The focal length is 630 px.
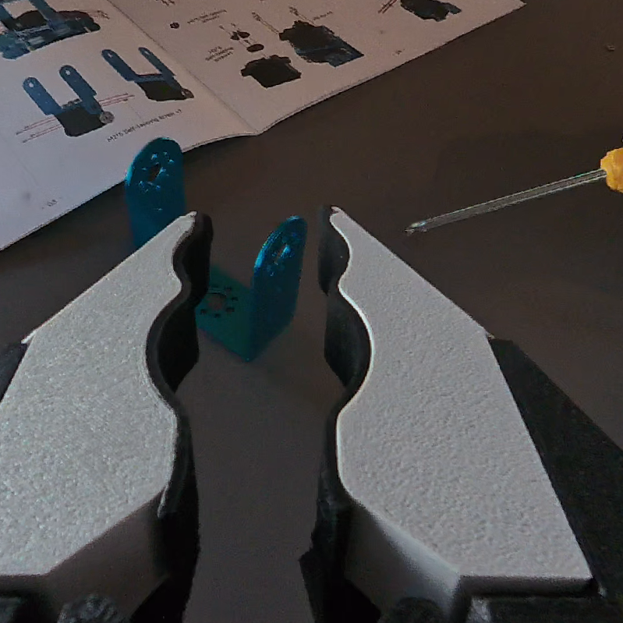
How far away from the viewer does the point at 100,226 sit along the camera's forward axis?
0.835 ft

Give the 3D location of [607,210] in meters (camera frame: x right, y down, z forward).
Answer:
(0.132, -0.048, 0.291)

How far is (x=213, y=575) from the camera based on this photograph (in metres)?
0.187

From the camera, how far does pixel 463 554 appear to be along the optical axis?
0.068 meters

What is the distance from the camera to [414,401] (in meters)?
0.086

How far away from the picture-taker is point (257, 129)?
0.297 metres

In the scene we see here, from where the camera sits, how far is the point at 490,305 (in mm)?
253

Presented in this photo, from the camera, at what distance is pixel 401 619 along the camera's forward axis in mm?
62

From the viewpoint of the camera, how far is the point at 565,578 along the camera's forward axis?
2.65 inches

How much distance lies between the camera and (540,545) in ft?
0.230
